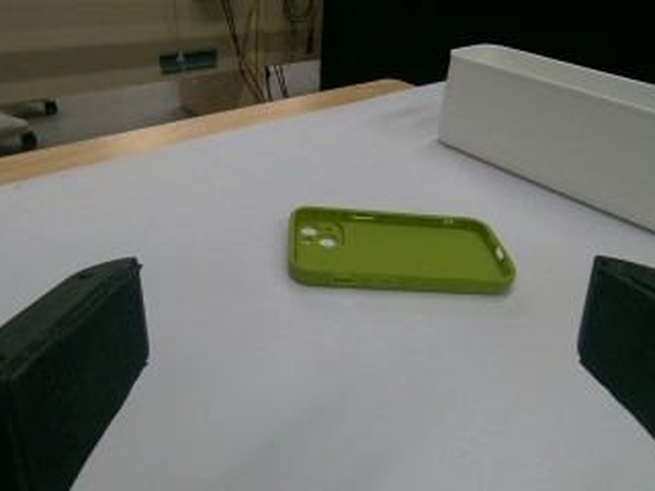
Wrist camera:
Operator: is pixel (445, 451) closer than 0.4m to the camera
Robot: yes
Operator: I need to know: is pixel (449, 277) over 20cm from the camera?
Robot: yes
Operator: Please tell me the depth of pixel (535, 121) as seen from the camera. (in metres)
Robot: around 0.411m
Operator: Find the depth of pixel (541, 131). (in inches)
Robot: around 16.2in
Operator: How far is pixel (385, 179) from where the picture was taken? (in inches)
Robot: around 16.3in
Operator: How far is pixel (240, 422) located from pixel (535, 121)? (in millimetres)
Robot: around 367mm
